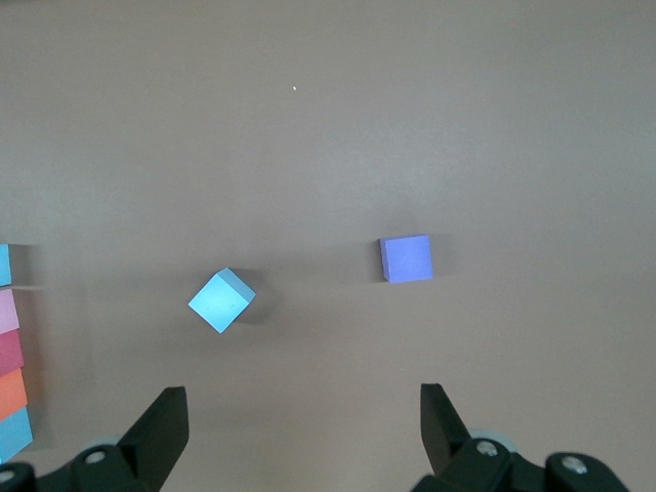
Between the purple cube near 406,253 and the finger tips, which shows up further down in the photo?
The finger tips.
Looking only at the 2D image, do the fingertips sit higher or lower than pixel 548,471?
Higher.
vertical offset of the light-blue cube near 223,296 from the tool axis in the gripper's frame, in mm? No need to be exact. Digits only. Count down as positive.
51
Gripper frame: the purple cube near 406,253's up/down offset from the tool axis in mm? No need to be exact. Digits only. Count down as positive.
-8
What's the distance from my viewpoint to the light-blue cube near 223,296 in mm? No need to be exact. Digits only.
540
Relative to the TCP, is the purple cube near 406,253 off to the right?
Yes.
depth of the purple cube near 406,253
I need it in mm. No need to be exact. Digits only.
534
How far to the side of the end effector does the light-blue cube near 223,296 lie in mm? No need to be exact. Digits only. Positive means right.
-131
